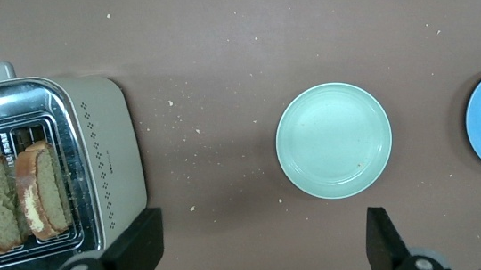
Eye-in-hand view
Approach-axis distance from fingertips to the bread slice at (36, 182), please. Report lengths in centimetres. approx. 19.0 centimetres
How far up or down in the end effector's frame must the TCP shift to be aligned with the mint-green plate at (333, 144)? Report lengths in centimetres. 8.2 centimetres down
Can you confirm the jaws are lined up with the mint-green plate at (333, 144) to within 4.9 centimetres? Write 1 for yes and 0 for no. 0
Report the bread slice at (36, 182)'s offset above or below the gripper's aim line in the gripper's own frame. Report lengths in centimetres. 5.8 centimetres down
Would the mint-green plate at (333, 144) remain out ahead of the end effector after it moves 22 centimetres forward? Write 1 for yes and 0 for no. 1
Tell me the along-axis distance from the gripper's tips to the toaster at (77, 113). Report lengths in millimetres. approx. 251 millimetres
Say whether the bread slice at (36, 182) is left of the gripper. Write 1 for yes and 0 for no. 1
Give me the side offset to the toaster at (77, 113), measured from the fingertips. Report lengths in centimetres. 24.4 centimetres left
